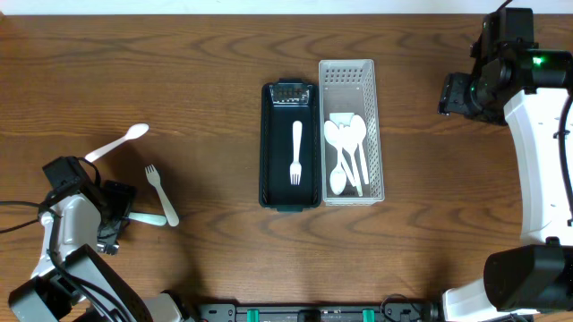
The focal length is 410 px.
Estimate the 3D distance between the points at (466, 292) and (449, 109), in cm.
28.5
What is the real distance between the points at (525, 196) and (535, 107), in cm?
10.1
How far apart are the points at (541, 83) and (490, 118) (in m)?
0.19
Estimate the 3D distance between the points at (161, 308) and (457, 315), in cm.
46.6
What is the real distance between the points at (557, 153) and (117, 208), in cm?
70.2
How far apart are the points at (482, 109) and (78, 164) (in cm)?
67.4
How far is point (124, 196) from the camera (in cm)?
79.9
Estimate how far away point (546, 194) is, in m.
0.43
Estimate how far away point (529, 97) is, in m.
0.46
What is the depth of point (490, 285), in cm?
49.6
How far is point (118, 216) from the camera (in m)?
0.77
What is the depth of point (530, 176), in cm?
45.9
